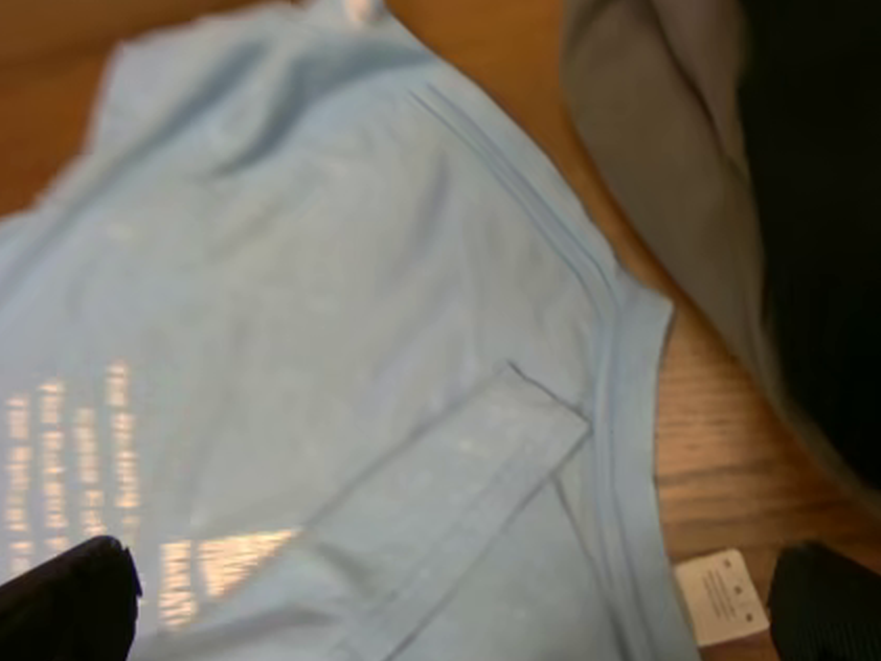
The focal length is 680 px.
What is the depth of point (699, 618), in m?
0.226
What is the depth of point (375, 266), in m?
0.298
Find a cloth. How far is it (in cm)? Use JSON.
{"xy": [283, 362], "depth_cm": 29.9}
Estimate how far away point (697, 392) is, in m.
0.247
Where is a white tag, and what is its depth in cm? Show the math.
Position in the image: (716, 584)
Endpoints: (688, 608), (753, 586)
Apparent span = sqrt((753 - 688)^2 + (608 - 586)^2) = 69 px
Real span: about 2.3 cm
Distance from the camera = focal length * real span / apparent span = 680 * 2.3 / 69 = 22.7 cm
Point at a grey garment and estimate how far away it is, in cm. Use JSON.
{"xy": [651, 61], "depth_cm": 23.0}
